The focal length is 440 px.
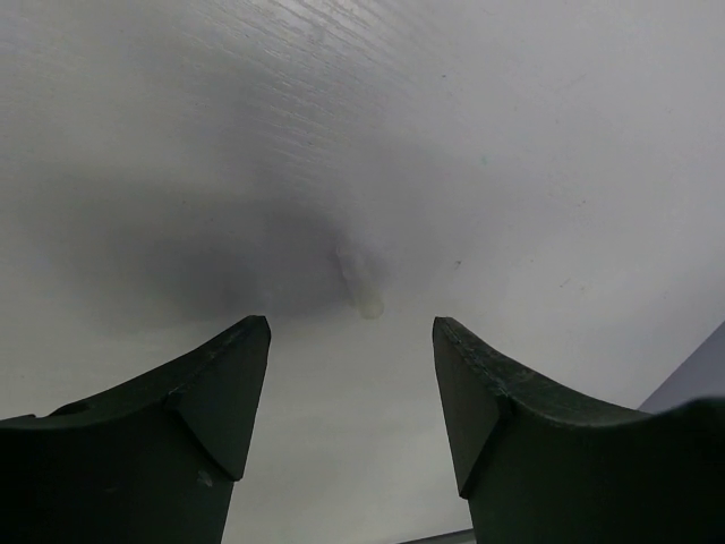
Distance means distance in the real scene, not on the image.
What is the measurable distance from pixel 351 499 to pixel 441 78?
242 mm

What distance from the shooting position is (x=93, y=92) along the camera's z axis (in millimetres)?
101

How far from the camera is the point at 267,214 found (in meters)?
0.137

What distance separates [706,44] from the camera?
168 mm

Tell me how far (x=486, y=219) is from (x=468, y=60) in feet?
0.205

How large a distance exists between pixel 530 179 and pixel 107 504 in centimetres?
16.5

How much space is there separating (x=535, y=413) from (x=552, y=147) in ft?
0.420

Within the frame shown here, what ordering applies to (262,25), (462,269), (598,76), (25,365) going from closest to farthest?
(262,25)
(25,365)
(598,76)
(462,269)

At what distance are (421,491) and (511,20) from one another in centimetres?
28.3

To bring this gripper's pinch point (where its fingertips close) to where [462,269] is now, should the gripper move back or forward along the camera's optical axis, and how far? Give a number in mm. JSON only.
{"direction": "forward", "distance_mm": 38}

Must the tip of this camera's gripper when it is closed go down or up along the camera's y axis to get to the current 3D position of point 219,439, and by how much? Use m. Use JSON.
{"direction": "down", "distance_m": 0.022}

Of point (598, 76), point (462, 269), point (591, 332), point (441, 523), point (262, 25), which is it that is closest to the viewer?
point (262, 25)

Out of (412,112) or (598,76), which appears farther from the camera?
(598,76)

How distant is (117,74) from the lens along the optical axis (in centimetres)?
10.1

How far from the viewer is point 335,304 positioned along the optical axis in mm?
171

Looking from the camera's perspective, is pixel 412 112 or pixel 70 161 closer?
pixel 70 161

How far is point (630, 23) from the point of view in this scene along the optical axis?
0.486 ft

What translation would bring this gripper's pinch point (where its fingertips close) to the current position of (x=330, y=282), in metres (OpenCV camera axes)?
(-0.007, -0.015, 0.014)

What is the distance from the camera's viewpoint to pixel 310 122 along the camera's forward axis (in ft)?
0.412

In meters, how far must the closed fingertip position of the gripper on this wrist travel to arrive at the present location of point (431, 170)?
0.060

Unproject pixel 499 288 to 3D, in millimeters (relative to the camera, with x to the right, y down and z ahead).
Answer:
(62, 5, 206)

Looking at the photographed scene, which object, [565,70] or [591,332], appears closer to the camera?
[565,70]

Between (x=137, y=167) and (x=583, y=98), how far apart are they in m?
0.150

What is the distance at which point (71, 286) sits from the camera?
0.126 meters

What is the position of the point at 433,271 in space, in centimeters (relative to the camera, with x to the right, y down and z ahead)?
(2.8, -0.3, 18.1)

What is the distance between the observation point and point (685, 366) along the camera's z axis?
0.384 meters

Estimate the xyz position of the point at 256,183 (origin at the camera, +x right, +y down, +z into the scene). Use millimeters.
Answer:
(-32, -28, 130)
